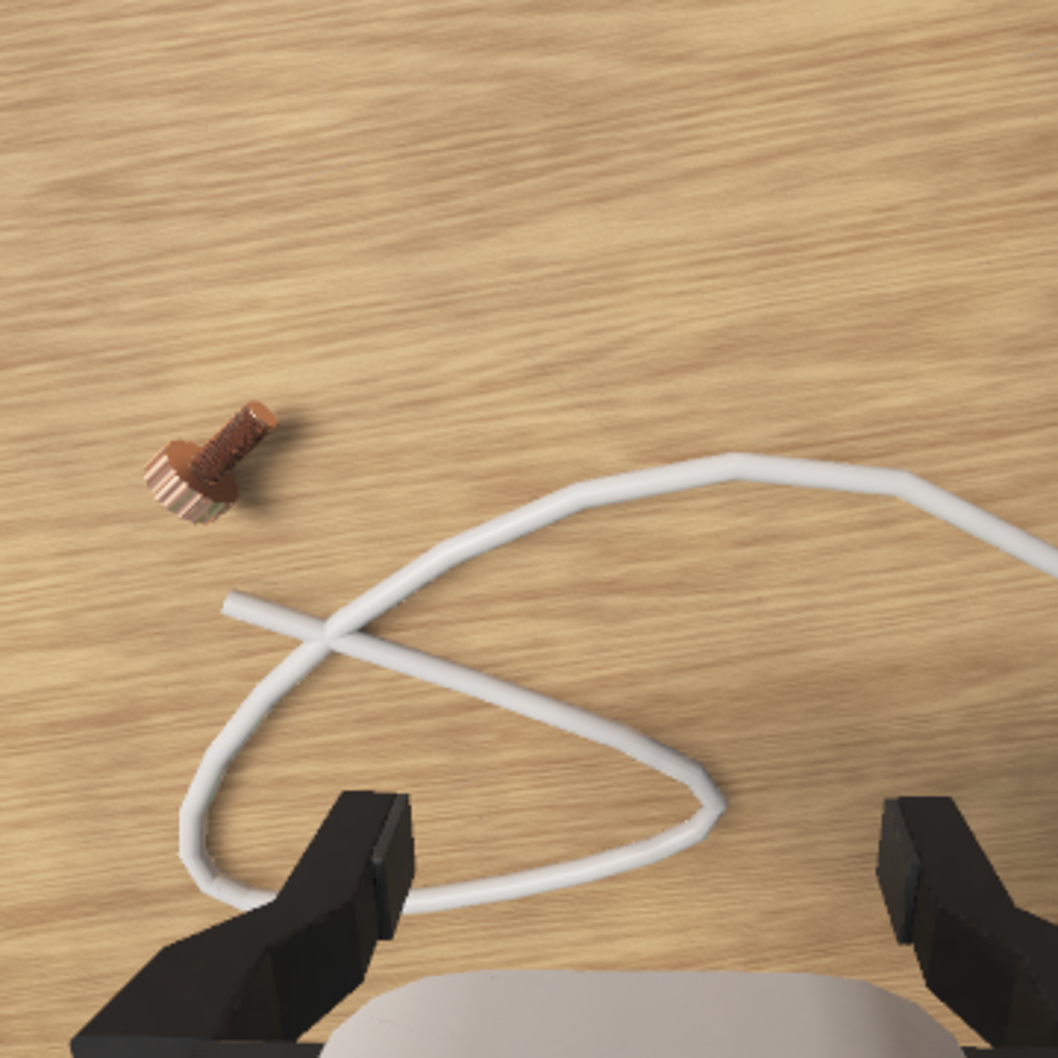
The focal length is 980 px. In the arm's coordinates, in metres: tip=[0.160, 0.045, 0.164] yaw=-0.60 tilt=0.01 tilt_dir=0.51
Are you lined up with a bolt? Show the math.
Bolt: at (204, 471)
Spot straight below the gripper: (647, 628)
Error right in the picture ≈ -0.099 m
Error up in the picture ≈ 0.044 m
Picture right, in the arm's axes = (cos(yaw), sin(yaw)) = (cos(-0.60), sin(-0.60)) = (0.825, -0.565)
Picture up, in the arm's axes = (-sin(yaw), cos(yaw)) = (0.565, 0.825)
Move = error right × picture right + error up × picture up = -0.099 × (0.825, -0.565) + 0.044 × (0.565, 0.825) = (-0.057, 0.092) m
New position = tip + move = (0.160, 0.045) + (-0.057, 0.092) = (0.103, 0.137) m
Length of the move = √((-0.057)² + 0.092²) = 0.108 m
Lined up (within 0.02 m)? 0.108 ≥ 0.02, so no
